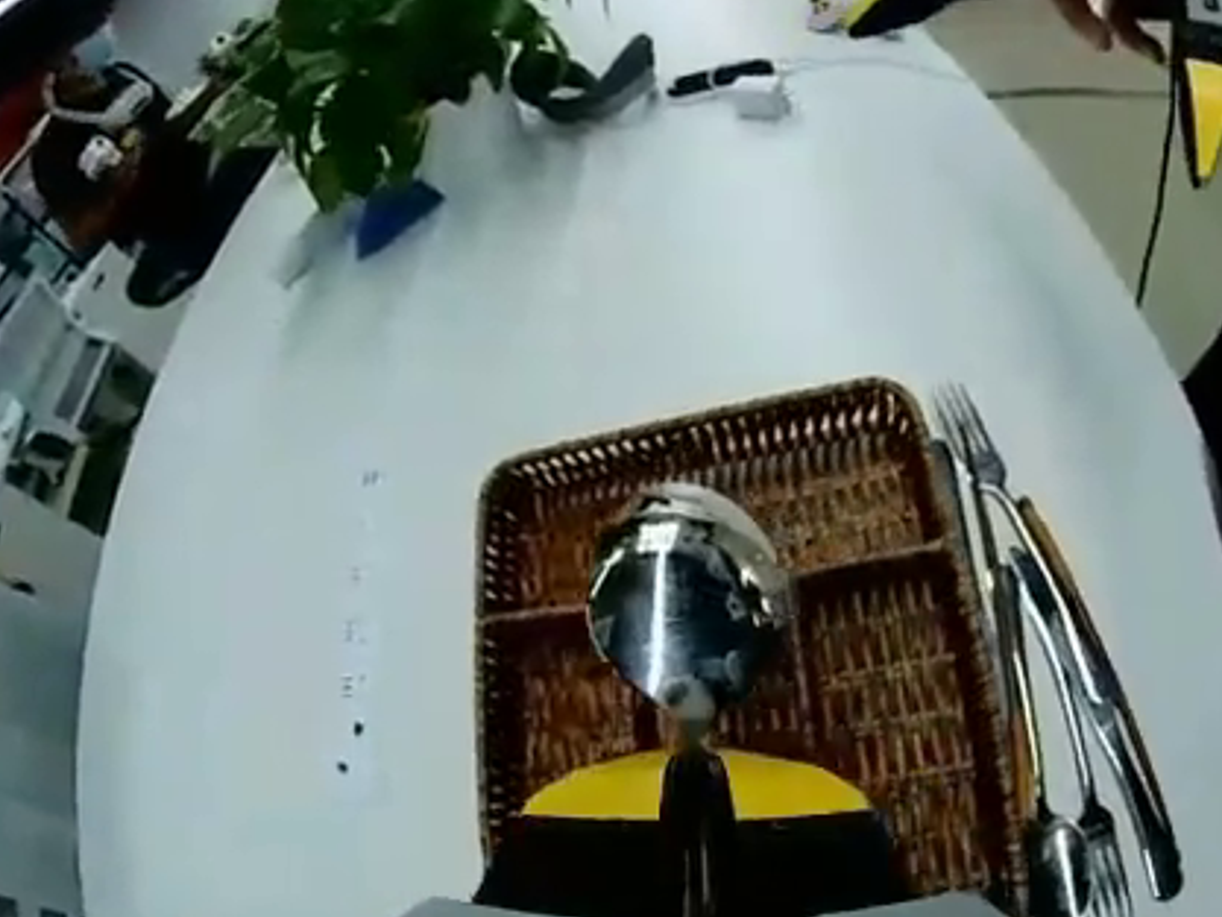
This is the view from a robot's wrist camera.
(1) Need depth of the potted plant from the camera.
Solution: 38.6 cm
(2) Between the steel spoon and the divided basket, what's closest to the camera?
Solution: the steel spoon
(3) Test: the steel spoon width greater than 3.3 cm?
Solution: yep
